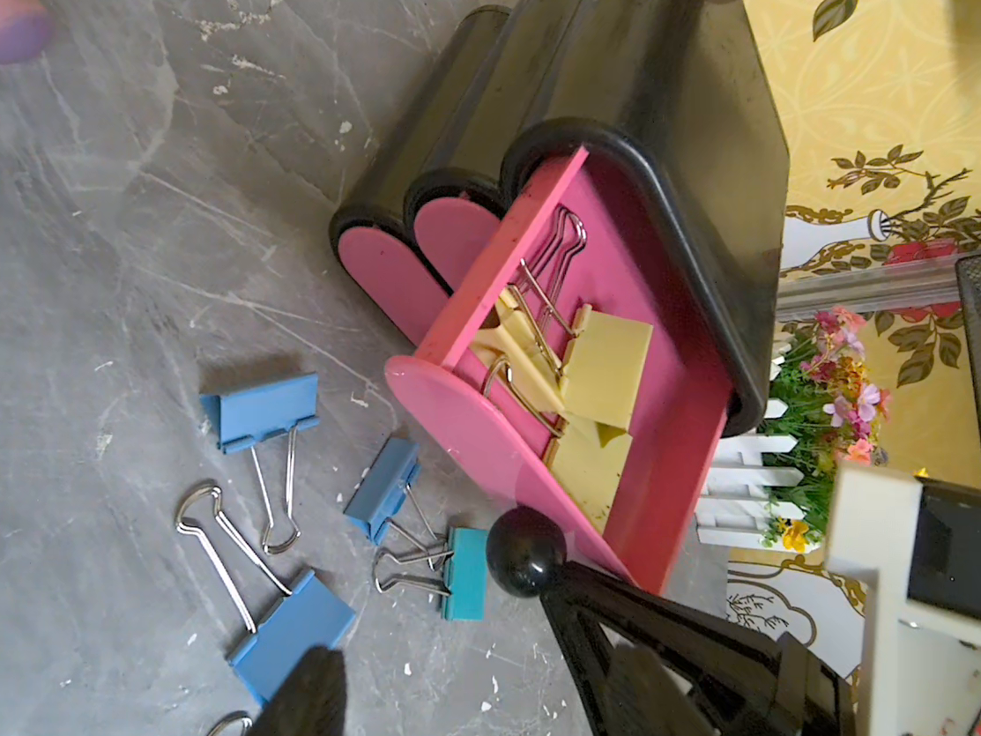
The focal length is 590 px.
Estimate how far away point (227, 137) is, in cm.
28.8
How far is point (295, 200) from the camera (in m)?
0.314
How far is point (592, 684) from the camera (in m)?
0.213
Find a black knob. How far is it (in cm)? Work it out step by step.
Position in the image: (526, 539)
Edges: (487, 538), (560, 565)
Size in pixels = sqrt((560 - 487)**2 + (565 - 538)**2) = 78 px
Physical size ~ 2.8 cm
Distance = focal length * physical size / size in pixels = 590 * 2.8 / 78 = 21.2 cm
